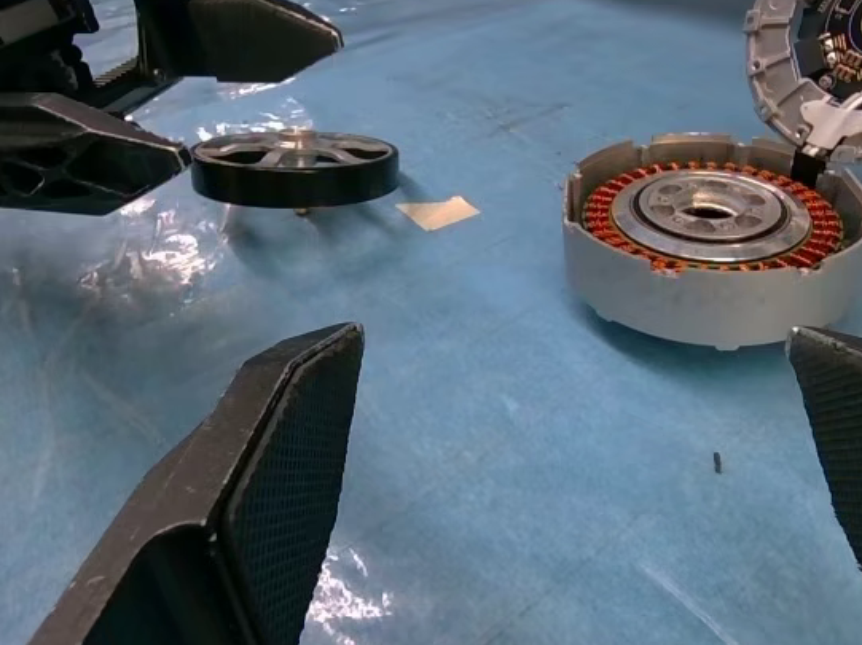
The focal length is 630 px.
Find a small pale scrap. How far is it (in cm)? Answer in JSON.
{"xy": [434, 214], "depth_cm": 26.1}
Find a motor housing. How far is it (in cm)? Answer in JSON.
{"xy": [717, 244], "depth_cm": 17.9}
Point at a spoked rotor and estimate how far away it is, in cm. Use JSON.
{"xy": [298, 166], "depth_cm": 24.4}
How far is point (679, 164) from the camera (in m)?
0.22
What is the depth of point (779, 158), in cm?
21.5
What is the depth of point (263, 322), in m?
0.21
